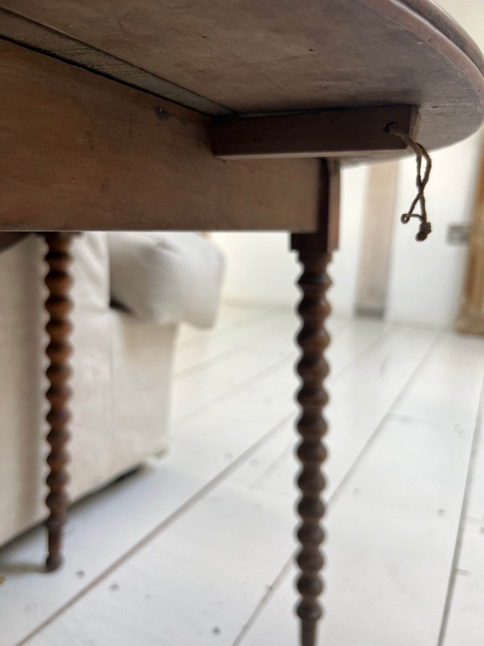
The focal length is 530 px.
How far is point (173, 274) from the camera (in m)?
0.932
